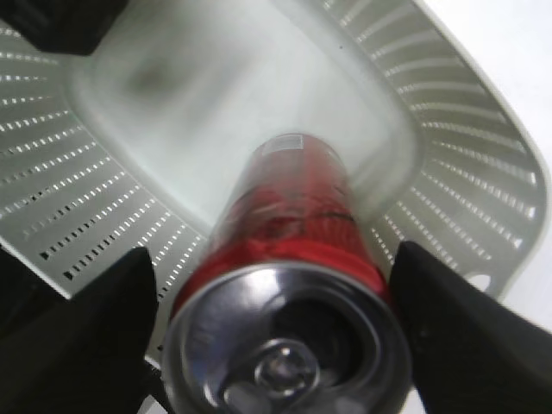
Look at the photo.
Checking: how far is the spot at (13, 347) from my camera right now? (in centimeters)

7.2 centimeters.

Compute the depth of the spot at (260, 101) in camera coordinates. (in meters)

0.231 meters.

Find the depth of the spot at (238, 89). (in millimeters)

230 millimeters.

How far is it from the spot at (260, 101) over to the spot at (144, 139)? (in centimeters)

7.0 centimeters.

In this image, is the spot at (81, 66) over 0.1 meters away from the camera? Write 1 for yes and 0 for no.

1

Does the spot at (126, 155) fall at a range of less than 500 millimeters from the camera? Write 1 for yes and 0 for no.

1

